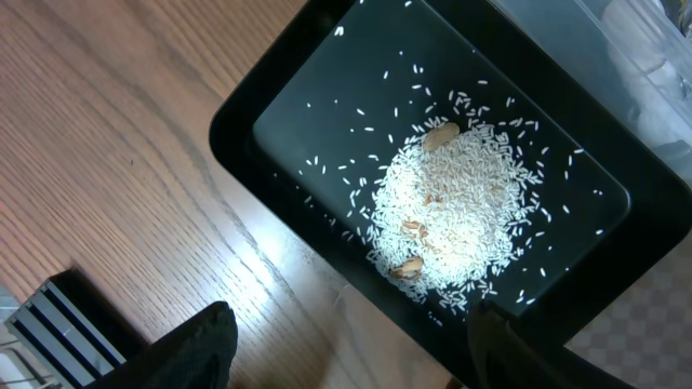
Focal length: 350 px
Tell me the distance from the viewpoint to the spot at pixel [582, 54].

~9.1 inches

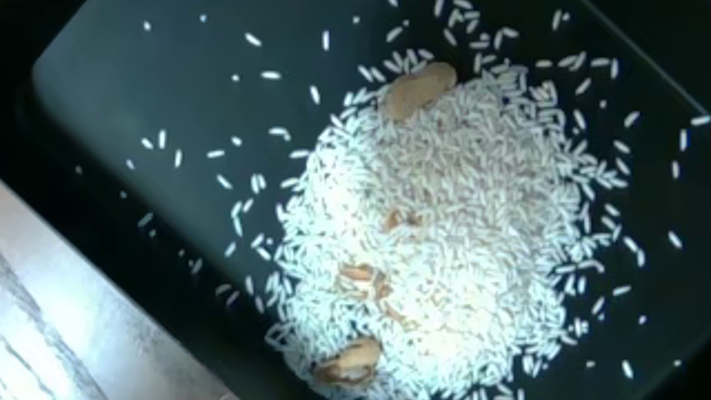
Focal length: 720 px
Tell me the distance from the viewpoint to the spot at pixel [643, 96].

~10.7 inches

